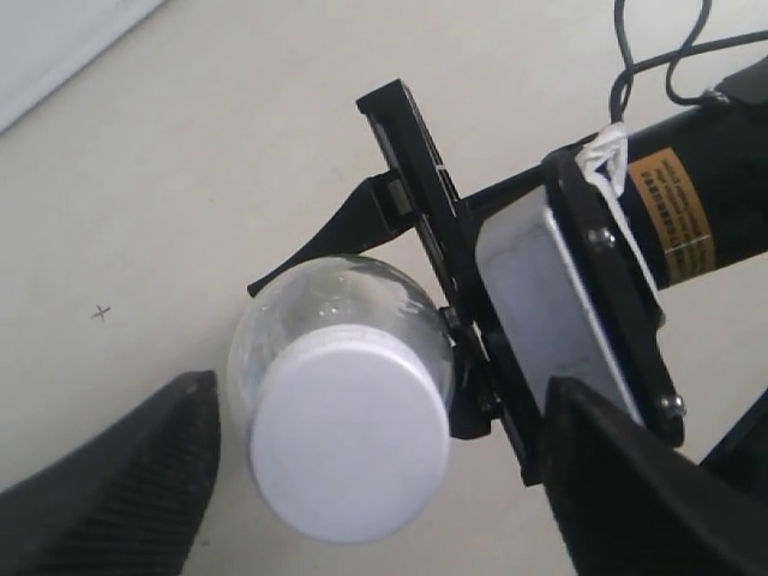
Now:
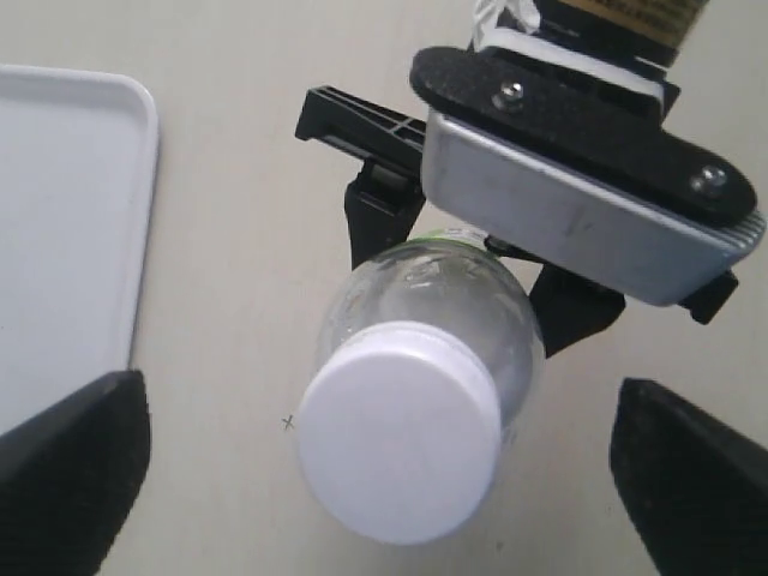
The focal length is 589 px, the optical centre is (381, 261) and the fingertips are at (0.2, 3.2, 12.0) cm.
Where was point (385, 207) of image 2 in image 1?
[384, 218]
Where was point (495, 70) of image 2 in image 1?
[602, 211]
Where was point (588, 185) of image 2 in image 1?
[605, 345]
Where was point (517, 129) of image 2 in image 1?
[595, 268]
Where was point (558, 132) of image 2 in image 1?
[614, 292]
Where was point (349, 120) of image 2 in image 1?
[411, 130]
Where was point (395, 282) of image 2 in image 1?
[385, 301]
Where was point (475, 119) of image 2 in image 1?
[571, 235]
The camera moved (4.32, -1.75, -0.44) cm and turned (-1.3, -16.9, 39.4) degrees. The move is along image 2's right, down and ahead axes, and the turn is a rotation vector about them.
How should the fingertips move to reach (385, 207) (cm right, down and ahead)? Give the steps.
Same point in image 1: (384, 218)
Lens distortion: small
With the camera's turn undone = (384, 218) rotated by (1.3, 16.9, -39.4) degrees = (515, 153)
Disparity in x = 515 - 385 = 130 px
Pixels from centre = 515 - 381 = 134 px
Depth = (focal length * move right - pixels from centre * move ahead) / disparity = (589 * 4.32 - 134 * (-0.44)) / 130 = (2544.48 - (-58.96)) / 130 = 2603.44 / 130 = 20.0 cm
Right of the camera = (x - centre x) * depth / focal length = (385 - 381) * 20.0 / 589 = 0.1 cm
Down from the camera = (y - centre y) * depth / focal length = (207 - 261) * 20.0 / 589 = -1.8 cm
Offset = (right, down, depth) - fingertips = (0.1, -1.8, 20.0) - (0.2, 3.2, 12.0) = (-0.1, -5.0, 8.0) cm
Between the fingers? no
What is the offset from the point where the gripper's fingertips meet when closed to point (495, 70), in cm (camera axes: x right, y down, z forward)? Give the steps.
Same point in image 1: (602, 211)
Lens distortion: small
With the camera's turn undone = (602, 211) rotated by (1.3, 16.9, -39.4) degrees = (711, -24)
Disparity in x = 711 - 495 = 216 px
Pixels from centre = 711 - 381 = 330 px
Depth = (focal length * move right - pixels from centre * move ahead) / disparity = (589 * 4.32 - 330 * (-0.44)) / 216 = (2544.48 - (-145.2)) / 216 = 2689.68 / 216 = 12.5 cm
Right of the camera = (x - centre x) * depth / focal length = (495 - 381) * 12.5 / 589 = 2.4 cm
Down from the camera = (y - centre y) * depth / focal length = (70 - 261) * 12.5 / 589 = -4.1 cm
Offset = (right, down, depth) - fingertips = (2.4, -4.1, 12.5) - (0.2, 3.2, 12.0) = (2.2, -7.3, 0.5) cm
Between the fingers? no
